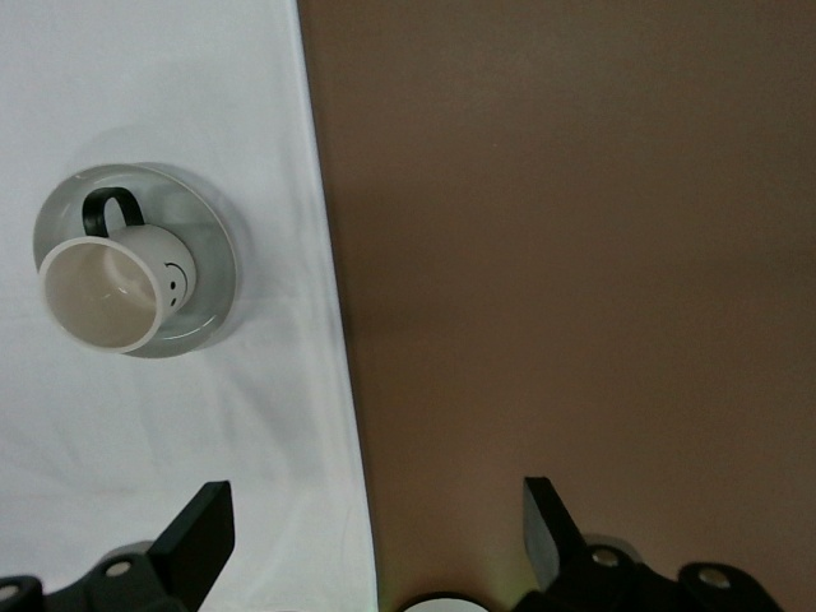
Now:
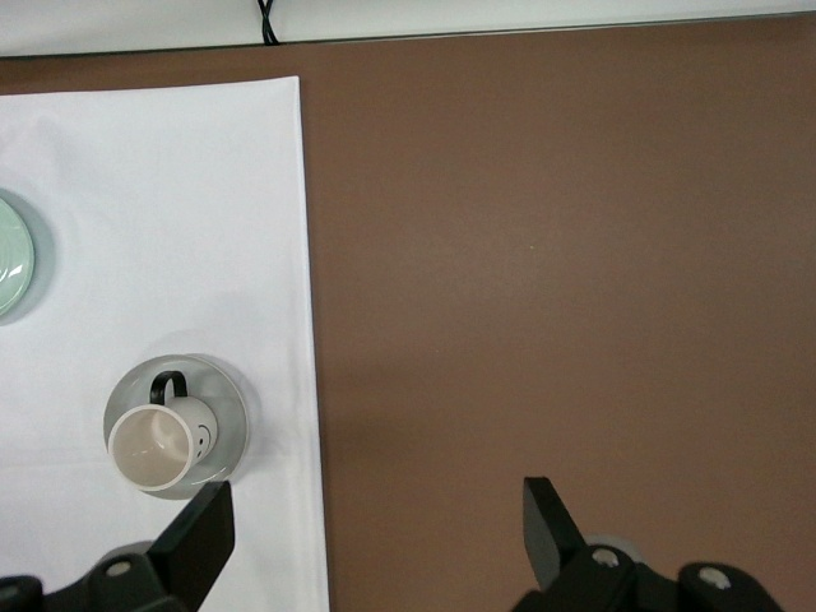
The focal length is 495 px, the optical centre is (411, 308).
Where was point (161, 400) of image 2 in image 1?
[102, 230]
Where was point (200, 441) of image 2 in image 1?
[172, 286]
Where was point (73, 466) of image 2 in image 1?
[14, 321]
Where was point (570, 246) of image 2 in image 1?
out of view
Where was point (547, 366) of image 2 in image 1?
[653, 165]
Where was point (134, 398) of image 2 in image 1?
[70, 230]
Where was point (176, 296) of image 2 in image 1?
[98, 71]
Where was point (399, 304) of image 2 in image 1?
[442, 73]
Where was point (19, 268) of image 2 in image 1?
out of view
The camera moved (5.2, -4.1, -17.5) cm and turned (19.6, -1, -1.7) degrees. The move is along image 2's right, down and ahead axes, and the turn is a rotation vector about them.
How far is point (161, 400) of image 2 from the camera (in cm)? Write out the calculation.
In image 1: (102, 230)
Lens distortion: small
Without the rotation = (102, 230) rotated by (-19.6, 1, 1.7) degrees = (113, 392)
Shift in x = 113 - 161 = -48 px
Pixels from centre = 113 - 411 = -298 px
Depth = (focal length × move right - pixels from centre × move ahead) / shift = (495 × 5.2 - (-298) × (-17.5)) / (-48) = (2574 - 5215) / (-48) = -2641 / (-48) = 55.0 cm
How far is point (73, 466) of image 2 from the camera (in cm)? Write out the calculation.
In image 1: (14, 321)
Lens distortion: small
Without the rotation = (14, 321) rotated by (-19.6, 1, 1.7) degrees = (0, 485)
Shift in x = 0 - 73 = -73 px
Pixels from centre = 0 - 411 = -411 px
Depth = (focal length × move right - pixels from centre × move ahead) / shift = (495 × 5.2 - (-411) × (-17.5)) / (-73) = (2574 - 7192.5) / (-73) = -4618.5 / (-73) = 63.3 cm
